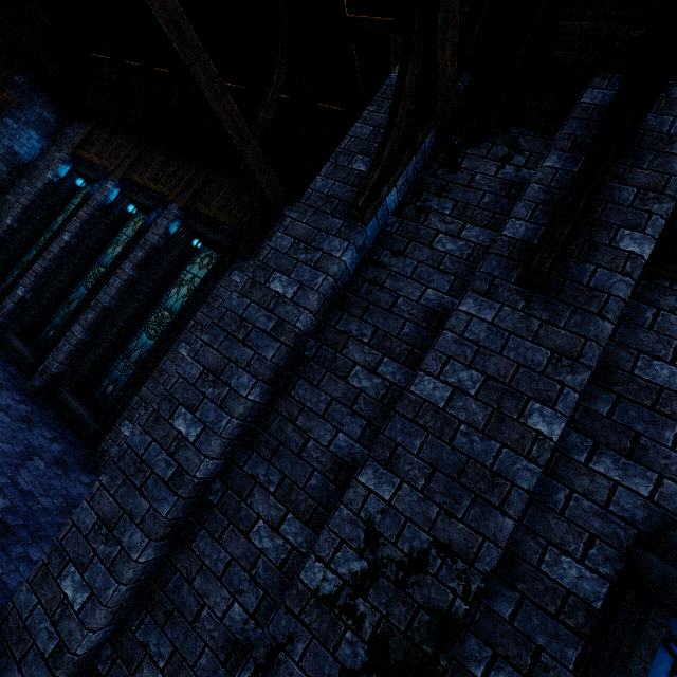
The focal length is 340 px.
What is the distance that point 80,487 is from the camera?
6.13 metres

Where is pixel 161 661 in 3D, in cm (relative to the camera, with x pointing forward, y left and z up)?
(261, 137, -249)

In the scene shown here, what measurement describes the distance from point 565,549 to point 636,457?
0.78 m

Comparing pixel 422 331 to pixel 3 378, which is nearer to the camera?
pixel 422 331

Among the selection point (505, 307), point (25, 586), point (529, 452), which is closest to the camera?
point (529, 452)

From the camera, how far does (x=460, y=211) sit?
326cm

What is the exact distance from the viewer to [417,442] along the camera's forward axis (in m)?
2.39

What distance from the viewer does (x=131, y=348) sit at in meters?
8.32

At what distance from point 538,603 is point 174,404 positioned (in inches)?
121

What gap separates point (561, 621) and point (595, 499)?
0.77 meters

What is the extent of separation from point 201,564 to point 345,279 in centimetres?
275

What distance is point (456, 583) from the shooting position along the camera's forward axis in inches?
81.2

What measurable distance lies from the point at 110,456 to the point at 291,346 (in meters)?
6.12

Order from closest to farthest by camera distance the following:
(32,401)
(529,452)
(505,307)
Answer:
(529,452) → (505,307) → (32,401)

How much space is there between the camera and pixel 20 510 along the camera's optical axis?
4.92m

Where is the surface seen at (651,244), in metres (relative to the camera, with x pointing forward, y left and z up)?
(2.45, -2.26, 0.68)

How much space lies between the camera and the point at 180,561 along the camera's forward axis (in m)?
2.83

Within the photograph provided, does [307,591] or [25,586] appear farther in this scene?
[25,586]

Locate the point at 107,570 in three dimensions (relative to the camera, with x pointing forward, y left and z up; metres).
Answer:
(2.67, 1.82, -1.83)

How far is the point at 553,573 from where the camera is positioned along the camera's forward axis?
2.18 meters

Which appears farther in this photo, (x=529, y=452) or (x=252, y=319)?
(x=252, y=319)

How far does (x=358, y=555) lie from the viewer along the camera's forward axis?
2.25 meters

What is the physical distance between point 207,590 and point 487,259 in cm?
347
